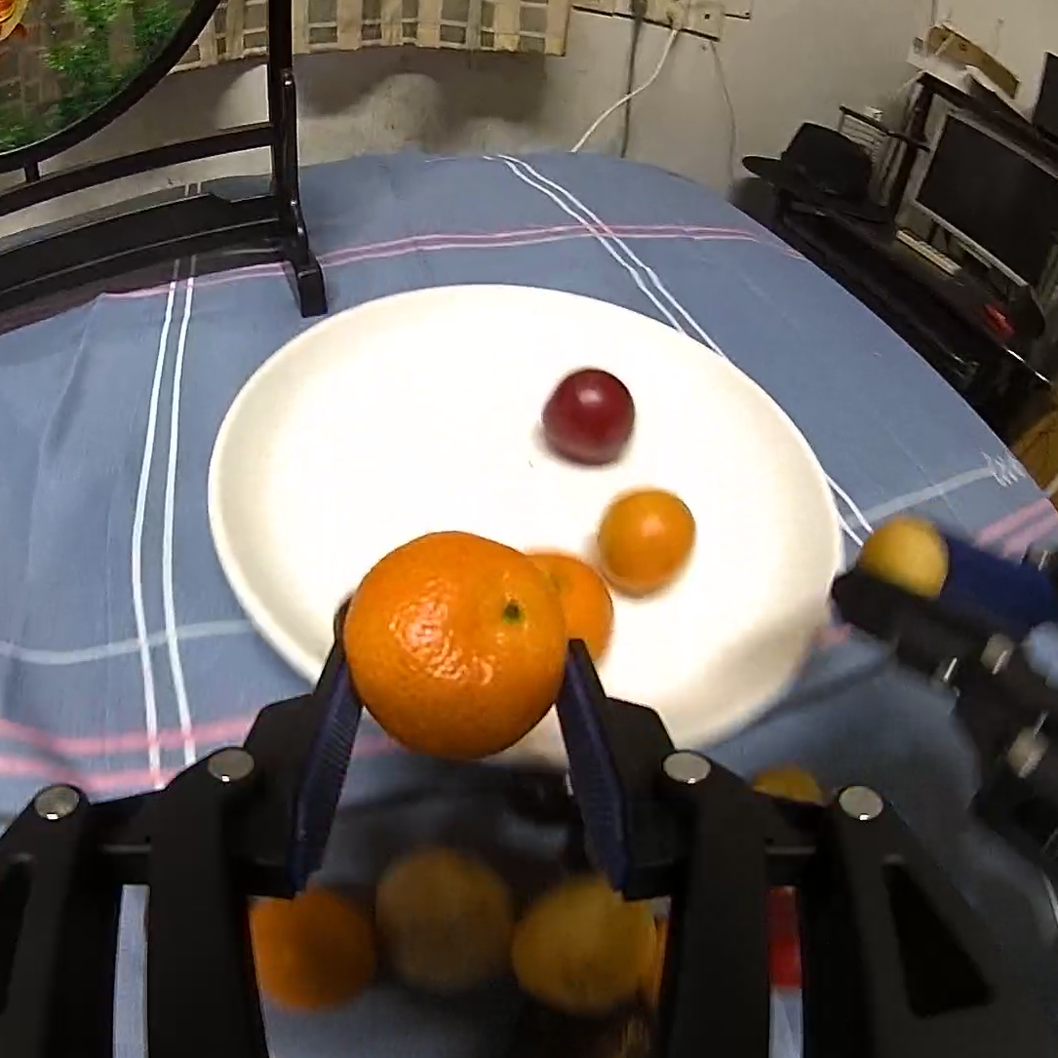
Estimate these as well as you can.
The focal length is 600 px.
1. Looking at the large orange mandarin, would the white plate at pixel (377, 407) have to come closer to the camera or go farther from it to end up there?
closer
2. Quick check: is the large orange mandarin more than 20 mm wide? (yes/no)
Yes.
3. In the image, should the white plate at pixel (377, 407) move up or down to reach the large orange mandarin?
down
